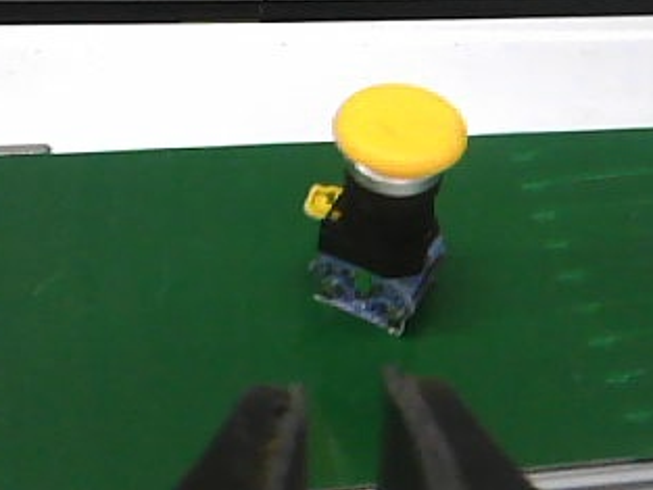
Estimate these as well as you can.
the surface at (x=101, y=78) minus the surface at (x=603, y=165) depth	11.9 centimeters
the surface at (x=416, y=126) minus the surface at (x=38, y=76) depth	-22.0 centimeters
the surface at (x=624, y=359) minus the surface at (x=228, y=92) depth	-18.6 centimeters
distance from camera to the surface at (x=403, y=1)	57.5 centimeters
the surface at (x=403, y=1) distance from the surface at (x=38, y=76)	20.4 centimeters
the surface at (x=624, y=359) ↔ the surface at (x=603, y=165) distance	9.6 centimeters
